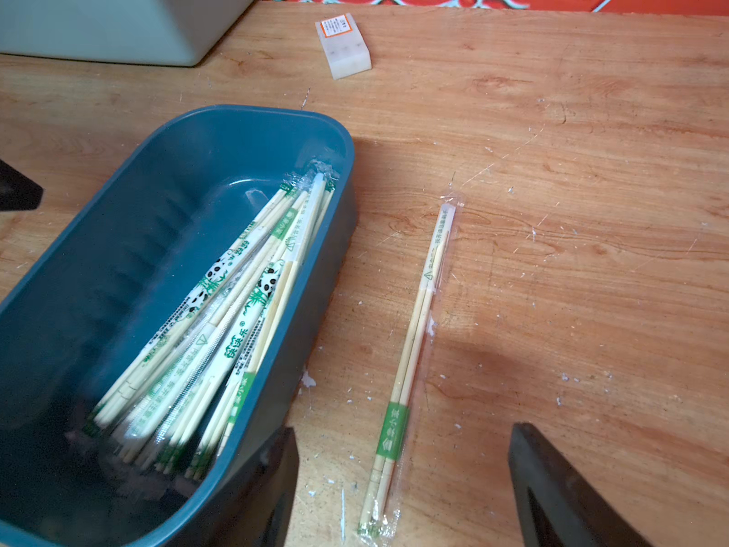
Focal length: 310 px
The small white block located at (x=346, y=52) lies ahead of the gripper tips, along the gripper axis, by 36 cm.
The alignment correction needed for the small white block located at (x=346, y=52) in the end effector's frame is 7 cm to the left and 14 cm up.
